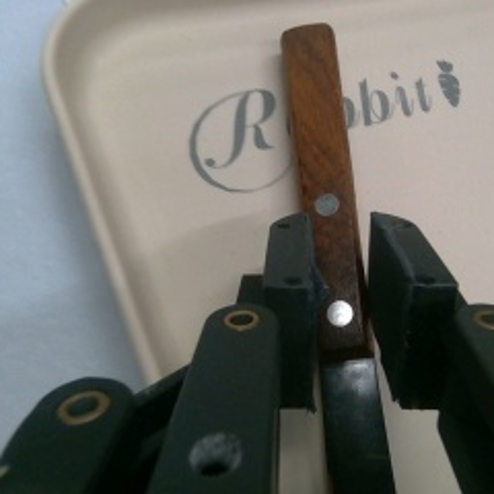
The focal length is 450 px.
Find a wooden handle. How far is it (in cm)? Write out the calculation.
Position in the image: (320, 138)
Edges: (301, 195), (352, 189)
Apparent span = √((352 - 301)² + (195 - 189)²) = 51 px
Physical span ≈ 1.2 cm
Depth = focal length × physical span / apparent span = 450 × 1.2 / 51 = 10.6 cm
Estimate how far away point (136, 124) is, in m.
0.121
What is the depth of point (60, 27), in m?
0.111
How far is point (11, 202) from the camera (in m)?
0.107
